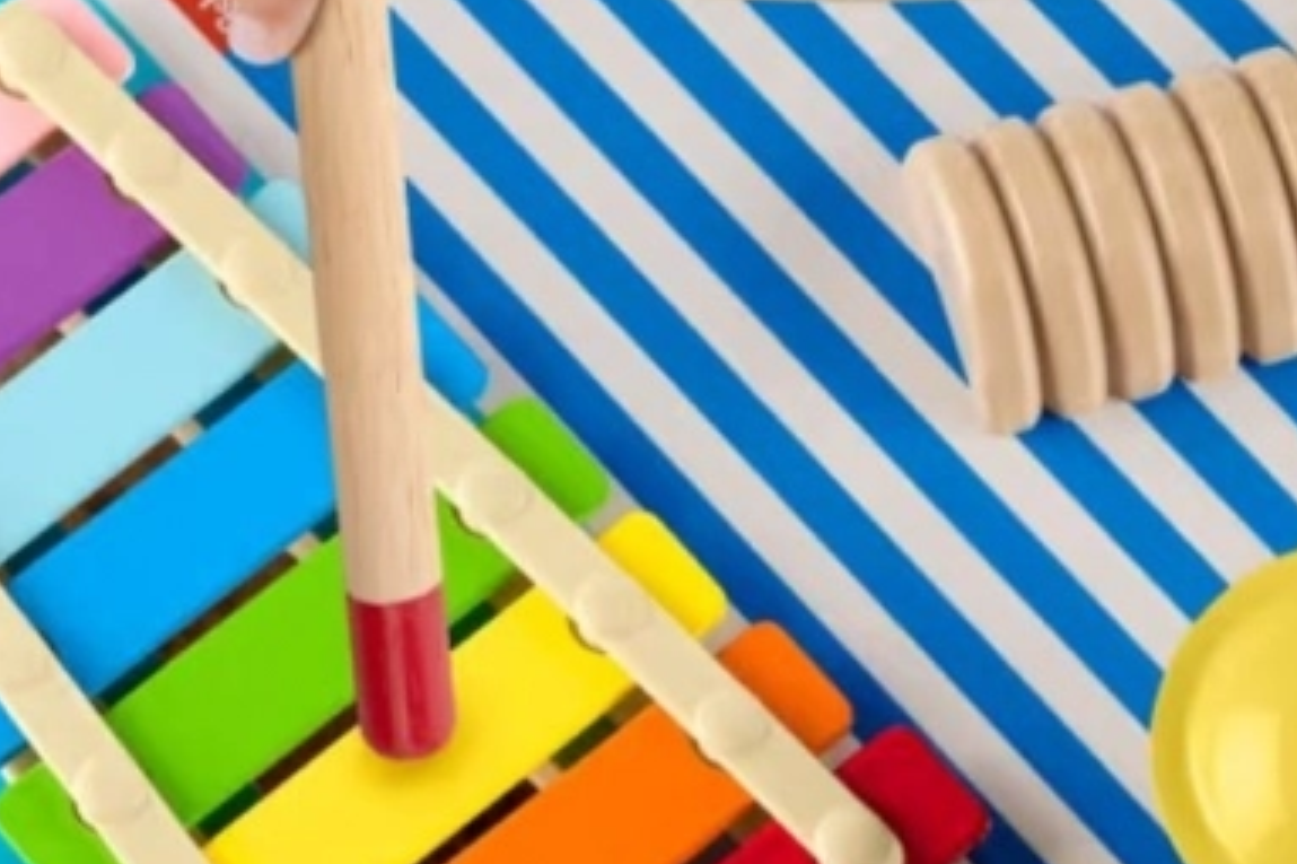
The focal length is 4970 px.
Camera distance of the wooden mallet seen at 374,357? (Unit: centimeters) 54.7
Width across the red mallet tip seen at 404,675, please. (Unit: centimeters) 1.1
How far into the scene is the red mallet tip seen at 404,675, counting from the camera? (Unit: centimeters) 61.5
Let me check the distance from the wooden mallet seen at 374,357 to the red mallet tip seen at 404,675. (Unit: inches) 3.0
